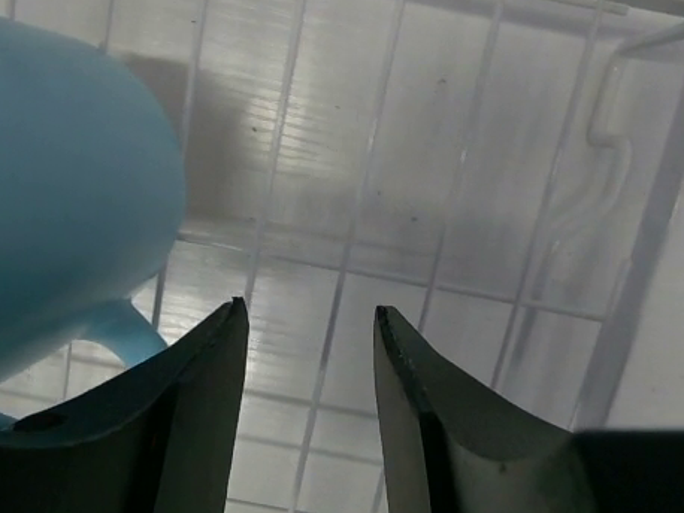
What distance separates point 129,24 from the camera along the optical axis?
0.199 meters

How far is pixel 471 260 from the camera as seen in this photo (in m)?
0.215

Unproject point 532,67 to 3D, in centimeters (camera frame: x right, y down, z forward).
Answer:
(6.5, -6.5, 20.0)

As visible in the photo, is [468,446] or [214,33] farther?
[214,33]

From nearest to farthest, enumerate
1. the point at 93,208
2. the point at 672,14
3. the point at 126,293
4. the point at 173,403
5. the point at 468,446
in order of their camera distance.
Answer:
1. the point at 468,446
2. the point at 173,403
3. the point at 93,208
4. the point at 126,293
5. the point at 672,14

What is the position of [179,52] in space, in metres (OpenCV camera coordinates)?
(-0.056, -0.071, 0.201)

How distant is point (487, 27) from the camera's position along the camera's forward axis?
0.647 ft

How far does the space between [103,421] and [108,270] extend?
62mm

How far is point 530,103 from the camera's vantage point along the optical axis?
0.664 feet

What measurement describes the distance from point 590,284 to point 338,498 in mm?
130

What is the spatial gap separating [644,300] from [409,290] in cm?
8.7

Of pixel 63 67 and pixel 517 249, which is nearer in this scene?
pixel 63 67

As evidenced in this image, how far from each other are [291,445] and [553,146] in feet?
0.492

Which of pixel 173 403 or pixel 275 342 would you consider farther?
pixel 275 342

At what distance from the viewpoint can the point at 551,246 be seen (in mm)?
213

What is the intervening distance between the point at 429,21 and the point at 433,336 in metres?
0.113

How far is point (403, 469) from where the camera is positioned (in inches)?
3.57

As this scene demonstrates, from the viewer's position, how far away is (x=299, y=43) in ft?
0.654

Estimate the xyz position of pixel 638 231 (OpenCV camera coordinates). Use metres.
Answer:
(0.107, -0.009, 0.211)

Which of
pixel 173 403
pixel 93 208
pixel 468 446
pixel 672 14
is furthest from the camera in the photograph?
pixel 672 14

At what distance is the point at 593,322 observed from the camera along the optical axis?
0.719ft

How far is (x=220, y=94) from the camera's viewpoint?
20.3 centimetres

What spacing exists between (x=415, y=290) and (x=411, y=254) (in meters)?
0.014
